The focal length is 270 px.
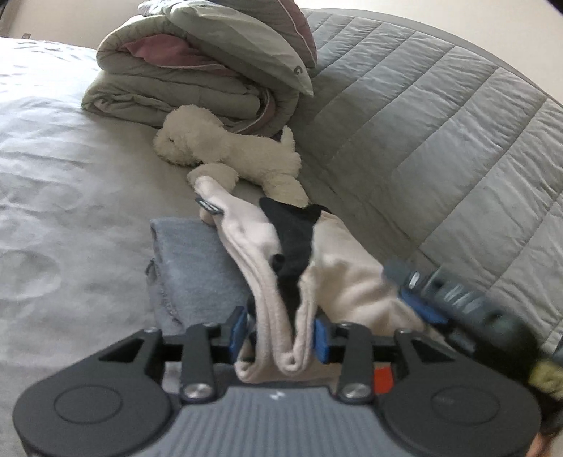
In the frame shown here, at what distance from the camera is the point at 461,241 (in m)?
0.374

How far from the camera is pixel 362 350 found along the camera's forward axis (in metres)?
0.078

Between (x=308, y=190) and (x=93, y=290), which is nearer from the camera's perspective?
(x=93, y=290)

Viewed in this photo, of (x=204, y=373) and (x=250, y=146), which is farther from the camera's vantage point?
(x=250, y=146)

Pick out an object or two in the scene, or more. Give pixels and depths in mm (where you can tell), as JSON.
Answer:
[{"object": "quilted grey headboard", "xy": [442, 120], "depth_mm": 459}, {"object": "fluffy white plush toy", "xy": [229, 149], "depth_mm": 450}, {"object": "folded grey-blue towel", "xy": [193, 261], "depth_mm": 209}, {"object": "small dark tag", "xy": [207, 206], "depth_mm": 236}, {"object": "bed", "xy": [56, 167], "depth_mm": 269}, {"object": "cream garment", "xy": [337, 279]}]

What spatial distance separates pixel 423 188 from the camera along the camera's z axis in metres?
0.444

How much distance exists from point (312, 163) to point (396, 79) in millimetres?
314

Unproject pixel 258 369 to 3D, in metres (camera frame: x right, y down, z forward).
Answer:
(-0.011, 0.071, 0.122)

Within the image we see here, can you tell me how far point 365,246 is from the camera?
47.2cm

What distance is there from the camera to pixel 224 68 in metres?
0.539

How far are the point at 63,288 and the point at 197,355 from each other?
204mm

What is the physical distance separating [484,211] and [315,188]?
34.8 cm

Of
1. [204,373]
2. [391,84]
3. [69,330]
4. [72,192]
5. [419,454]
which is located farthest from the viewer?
[391,84]

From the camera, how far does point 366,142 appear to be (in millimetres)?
549

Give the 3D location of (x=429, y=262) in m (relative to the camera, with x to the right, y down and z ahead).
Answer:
(0.248, 0.054, 0.403)

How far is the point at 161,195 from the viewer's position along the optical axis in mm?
360

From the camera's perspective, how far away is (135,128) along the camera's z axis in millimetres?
467

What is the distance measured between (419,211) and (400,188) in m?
0.062
